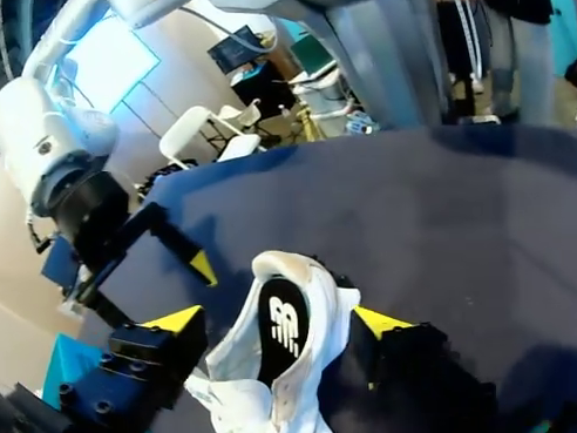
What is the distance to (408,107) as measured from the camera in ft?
1.962

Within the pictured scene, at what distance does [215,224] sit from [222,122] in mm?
1331

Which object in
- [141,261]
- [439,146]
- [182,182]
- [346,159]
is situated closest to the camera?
[439,146]

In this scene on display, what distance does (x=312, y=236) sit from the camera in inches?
13.94

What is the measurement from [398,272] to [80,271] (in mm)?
1779

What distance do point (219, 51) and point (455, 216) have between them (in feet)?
8.443

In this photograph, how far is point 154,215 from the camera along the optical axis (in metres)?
0.226

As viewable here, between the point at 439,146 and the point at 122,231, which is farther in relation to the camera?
the point at 439,146

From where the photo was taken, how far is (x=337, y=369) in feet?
0.743

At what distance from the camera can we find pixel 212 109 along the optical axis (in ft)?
7.350

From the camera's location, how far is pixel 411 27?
0.425 metres

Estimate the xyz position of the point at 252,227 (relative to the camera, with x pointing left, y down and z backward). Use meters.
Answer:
(0.063, 0.019, -0.433)

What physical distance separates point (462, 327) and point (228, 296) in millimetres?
325

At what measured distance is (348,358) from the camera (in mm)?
228

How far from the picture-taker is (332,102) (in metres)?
1.501

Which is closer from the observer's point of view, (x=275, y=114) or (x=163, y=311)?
(x=163, y=311)

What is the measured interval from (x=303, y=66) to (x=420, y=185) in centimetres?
137.6

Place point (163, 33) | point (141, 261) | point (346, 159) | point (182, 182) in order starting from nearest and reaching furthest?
1. point (346, 159)
2. point (141, 261)
3. point (182, 182)
4. point (163, 33)

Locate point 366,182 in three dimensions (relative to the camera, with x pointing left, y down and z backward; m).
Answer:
(-0.117, -0.051, -0.358)

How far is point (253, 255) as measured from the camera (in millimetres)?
391

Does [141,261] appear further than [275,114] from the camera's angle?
No

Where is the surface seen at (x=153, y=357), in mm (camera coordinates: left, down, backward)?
(46, 49, -66)

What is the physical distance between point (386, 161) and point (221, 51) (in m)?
2.419
